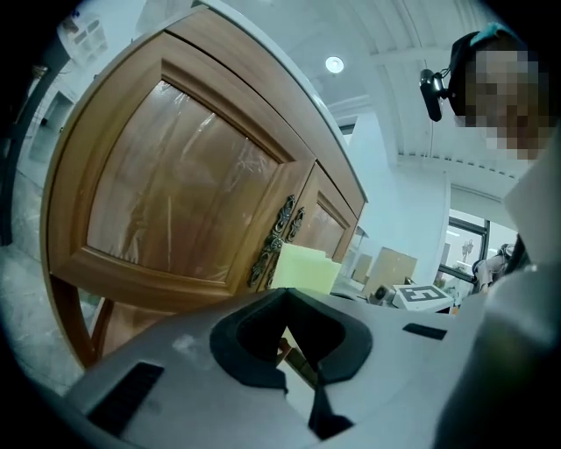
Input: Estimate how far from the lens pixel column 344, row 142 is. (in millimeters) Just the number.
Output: 235
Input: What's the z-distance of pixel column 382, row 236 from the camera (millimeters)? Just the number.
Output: 1958
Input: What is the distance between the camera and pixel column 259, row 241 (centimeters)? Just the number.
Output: 17.2
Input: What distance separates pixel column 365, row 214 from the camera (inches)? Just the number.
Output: 89.2
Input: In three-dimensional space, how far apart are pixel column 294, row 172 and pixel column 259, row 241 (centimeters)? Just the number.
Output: 10.9
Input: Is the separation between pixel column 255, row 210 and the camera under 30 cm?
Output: yes
